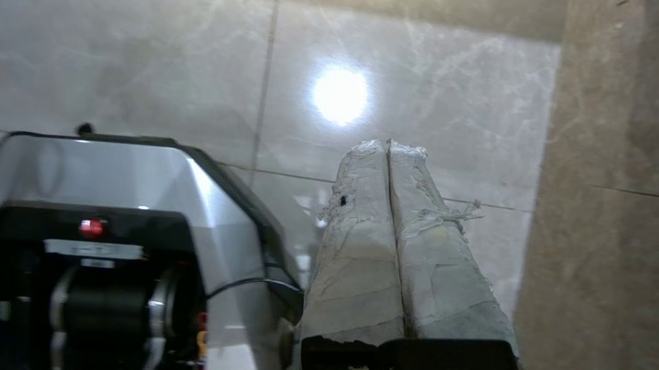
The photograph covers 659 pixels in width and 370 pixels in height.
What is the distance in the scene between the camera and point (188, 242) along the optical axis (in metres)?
0.555

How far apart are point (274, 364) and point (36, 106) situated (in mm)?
671

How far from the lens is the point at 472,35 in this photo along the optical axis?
29.32 inches

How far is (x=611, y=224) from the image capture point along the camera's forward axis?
553 millimetres

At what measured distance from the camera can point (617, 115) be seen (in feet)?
1.839

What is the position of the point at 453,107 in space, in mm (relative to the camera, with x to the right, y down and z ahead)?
(245, -154, 757)

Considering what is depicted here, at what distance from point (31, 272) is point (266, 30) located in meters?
0.556

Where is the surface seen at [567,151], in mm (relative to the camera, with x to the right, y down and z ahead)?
(427, -59, 673)

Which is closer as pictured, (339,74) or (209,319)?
(209,319)

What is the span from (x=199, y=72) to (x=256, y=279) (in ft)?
1.430

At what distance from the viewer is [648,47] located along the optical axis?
51.6 cm

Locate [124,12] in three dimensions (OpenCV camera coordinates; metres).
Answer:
(-0.396, -0.334, 0.764)

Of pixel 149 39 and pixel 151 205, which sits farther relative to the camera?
pixel 149 39

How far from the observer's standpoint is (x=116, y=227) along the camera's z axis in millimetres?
555

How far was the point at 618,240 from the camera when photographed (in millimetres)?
536

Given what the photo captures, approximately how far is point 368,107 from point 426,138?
0.130 metres

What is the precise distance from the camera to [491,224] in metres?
0.768

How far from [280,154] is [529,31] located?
54.9 cm

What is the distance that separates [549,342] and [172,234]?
2.113 ft

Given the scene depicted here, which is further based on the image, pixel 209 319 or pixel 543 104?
pixel 543 104

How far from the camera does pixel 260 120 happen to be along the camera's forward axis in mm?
777
